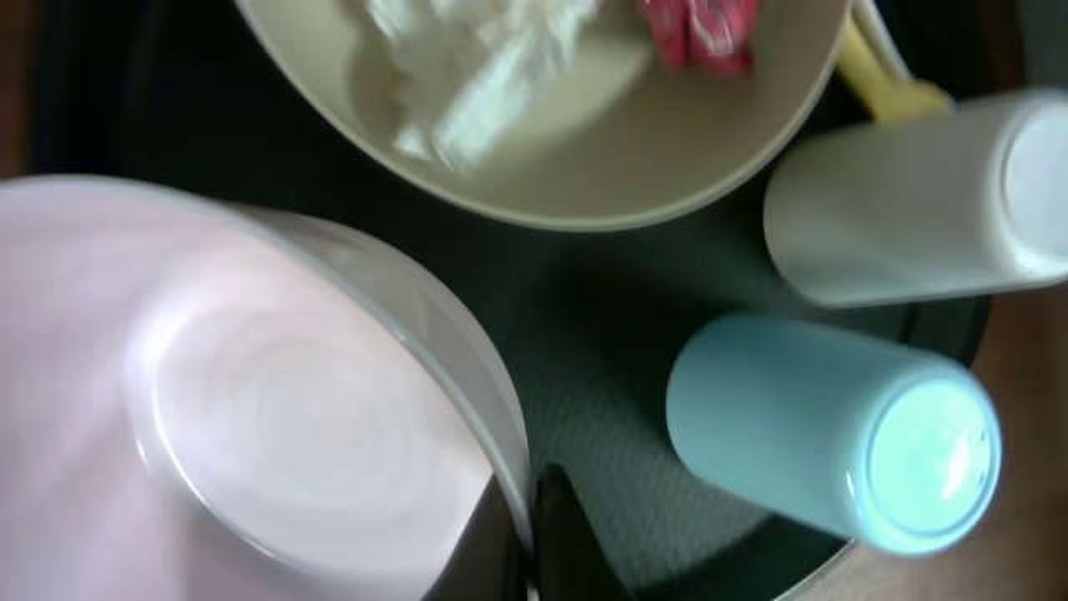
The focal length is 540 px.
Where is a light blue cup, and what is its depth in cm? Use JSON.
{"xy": [831, 423], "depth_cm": 15.4}
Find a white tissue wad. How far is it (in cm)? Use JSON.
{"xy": [484, 50], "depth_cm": 15.7}
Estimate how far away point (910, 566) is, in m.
0.26
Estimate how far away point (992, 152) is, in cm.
15.7
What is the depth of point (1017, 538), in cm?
27.2
